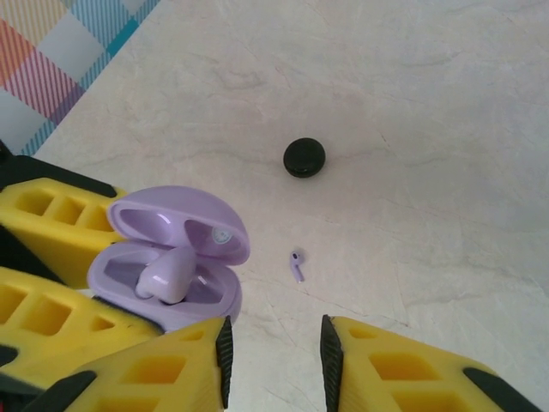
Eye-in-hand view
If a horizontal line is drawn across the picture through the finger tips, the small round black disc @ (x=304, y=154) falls above it.
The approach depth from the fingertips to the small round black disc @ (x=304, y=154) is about 31 centimetres.
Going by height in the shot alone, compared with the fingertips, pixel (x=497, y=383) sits lower.
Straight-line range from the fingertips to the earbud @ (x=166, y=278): 3 centimetres.
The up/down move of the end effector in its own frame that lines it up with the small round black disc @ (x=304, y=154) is 4 centimetres down.
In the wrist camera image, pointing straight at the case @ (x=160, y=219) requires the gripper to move up.
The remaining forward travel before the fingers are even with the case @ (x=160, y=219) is 3 centimetres.
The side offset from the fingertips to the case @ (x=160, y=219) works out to 4 centimetres to the left.
